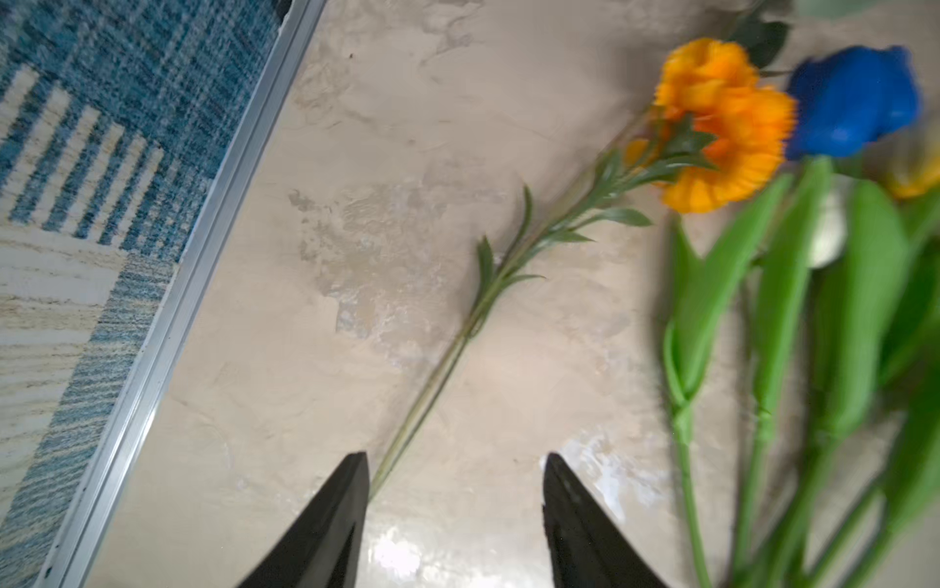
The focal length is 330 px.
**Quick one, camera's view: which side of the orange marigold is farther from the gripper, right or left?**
right

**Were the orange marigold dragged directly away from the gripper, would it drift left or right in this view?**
right

